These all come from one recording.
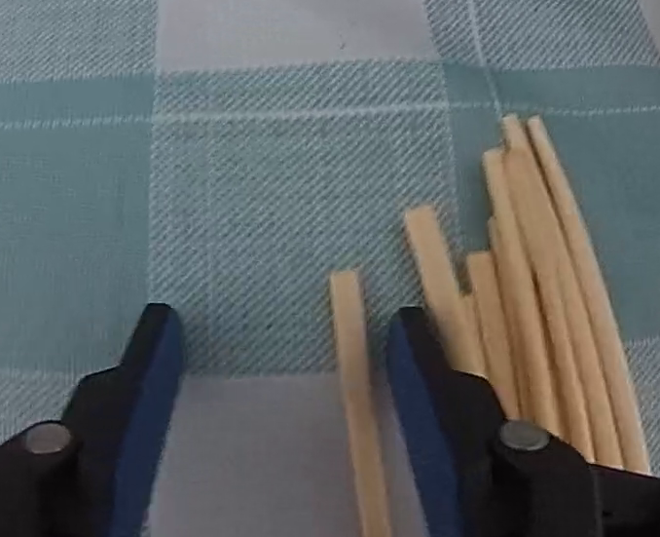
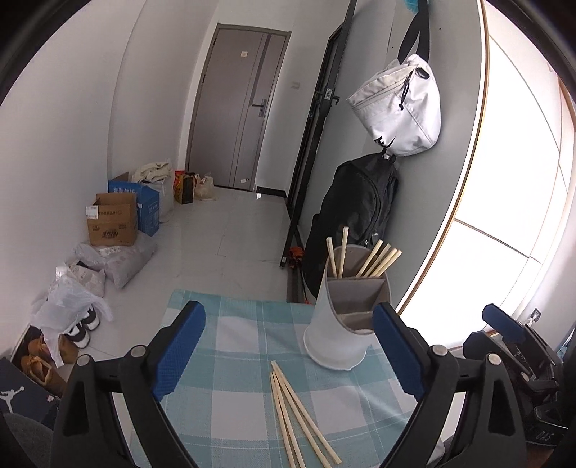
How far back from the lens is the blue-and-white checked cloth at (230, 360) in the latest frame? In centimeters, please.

29.7 centimeters

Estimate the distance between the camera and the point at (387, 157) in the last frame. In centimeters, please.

56.4 centimeters

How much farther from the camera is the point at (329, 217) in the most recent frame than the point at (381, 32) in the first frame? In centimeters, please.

50.4 centimeters

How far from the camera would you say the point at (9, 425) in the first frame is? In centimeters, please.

11.7 centimeters

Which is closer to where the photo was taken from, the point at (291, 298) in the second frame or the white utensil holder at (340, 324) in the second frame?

The white utensil holder at (340, 324) in the second frame

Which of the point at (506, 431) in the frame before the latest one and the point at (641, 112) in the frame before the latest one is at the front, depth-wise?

The point at (506, 431) in the frame before the latest one

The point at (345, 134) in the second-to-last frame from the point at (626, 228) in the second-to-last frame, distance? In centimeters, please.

7.3 centimeters

